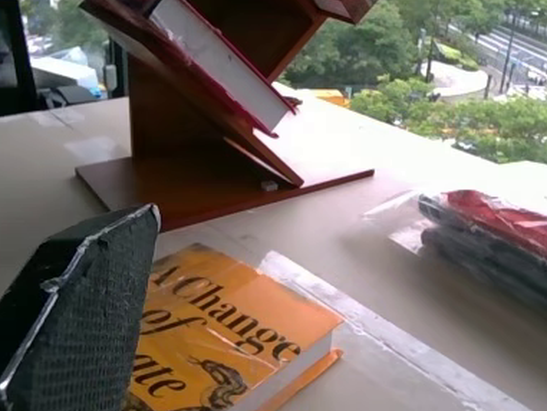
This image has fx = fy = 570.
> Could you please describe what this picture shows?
A dark gripper finger is near an orange-covered item on a pale surface by a window, with a reddish-brown wooden stand and a plastic-wrapped item nearby and trees and a road outside.
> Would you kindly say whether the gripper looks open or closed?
It appears open
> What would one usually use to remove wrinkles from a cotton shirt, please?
A clothes iron
> Checking: how far is the spot at (83, 306) from the book at (185, 26)? A rough figure will do.
0.33 metres
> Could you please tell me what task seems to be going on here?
Possibly placing books on a stand
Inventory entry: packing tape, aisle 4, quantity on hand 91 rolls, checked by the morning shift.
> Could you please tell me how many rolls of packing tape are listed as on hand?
There are 91 rolls of packing tape listed as on hand.
> Camera-to-spot at (83, 306) range? A rough figure will do.
0.07 metres
